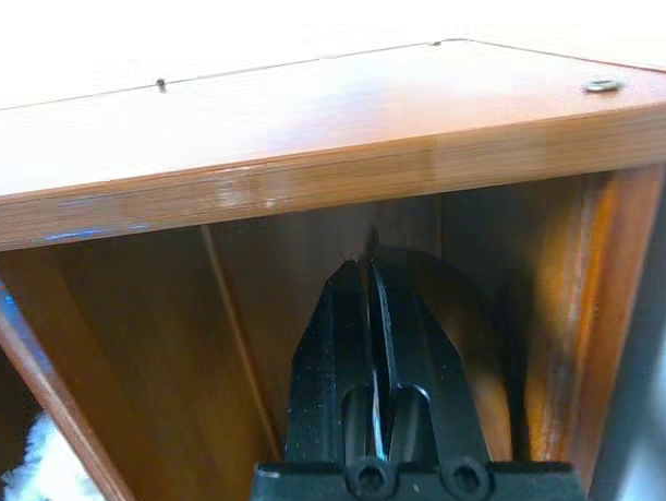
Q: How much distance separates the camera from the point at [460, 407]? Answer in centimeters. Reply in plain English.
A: The z-distance from the camera to the point at [460, 407] is 6.9 cm.
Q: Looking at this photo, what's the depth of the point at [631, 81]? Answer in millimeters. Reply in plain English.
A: In camera coordinates, the point at [631, 81] has a depth of 95 mm.
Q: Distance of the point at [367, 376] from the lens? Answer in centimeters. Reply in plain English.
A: Looking through the camera, the point at [367, 376] is about 7.1 cm away.
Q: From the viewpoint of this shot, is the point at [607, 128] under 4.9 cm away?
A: no
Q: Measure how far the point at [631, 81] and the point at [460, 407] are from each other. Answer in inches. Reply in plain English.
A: A string stretched from the point at [631, 81] to the point at [460, 407] would measure 3.2 in.
